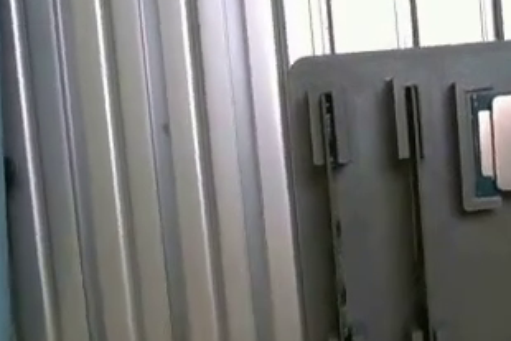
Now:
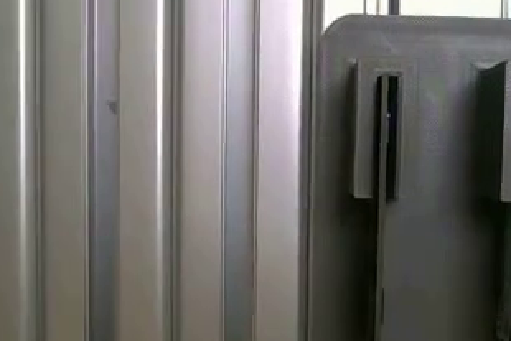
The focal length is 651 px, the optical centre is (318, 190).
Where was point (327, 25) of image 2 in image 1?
[290, 64]
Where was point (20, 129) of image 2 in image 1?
[111, 147]
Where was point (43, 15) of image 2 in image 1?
[118, 76]
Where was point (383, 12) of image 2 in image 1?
[325, 51]
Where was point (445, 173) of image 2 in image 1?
[372, 146]
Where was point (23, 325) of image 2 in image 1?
[125, 267]
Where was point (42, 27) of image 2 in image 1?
[118, 84]
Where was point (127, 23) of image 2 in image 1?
[169, 76]
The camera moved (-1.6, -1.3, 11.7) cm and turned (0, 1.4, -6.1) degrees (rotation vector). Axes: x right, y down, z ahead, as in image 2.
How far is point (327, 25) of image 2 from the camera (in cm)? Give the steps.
Match in image 1: (290, 64)
Lens distortion: small
Corrected for the turn = (290, 64) rotated by (0, -1.4, 6.1) degrees = (288, 61)
Parallax in x = 288 - 327 = -39 px
Pixels from centre = 288 - 318 = -30 px
Depth = (focal length · move right - pixels from centre · move ahead) / parallax = (651 · (-1.6) - (-30) · 11.7) / (-39) = (-1041.6 - (-351)) / (-39) = -690.6 / (-39) = 17.7 cm
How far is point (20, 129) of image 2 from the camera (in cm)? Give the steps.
Match in image 1: (111, 147)
Lens distortion: small
Corrected for the turn = (111, 147) rotated by (0, -1.4, 6.1) degrees = (99, 124)
Parallax in x = 99 - 20 = 79 px
Pixels from centre = 99 - 318 = -219 px
Depth = (focal length · move right - pixels from centre · move ahead) / parallax = (651 · (-1.6) - (-219) · 11.7) / 79 = (-1041.6 - (-2562.3)) / 79 = 1520.7 / 79 = 19.2 cm
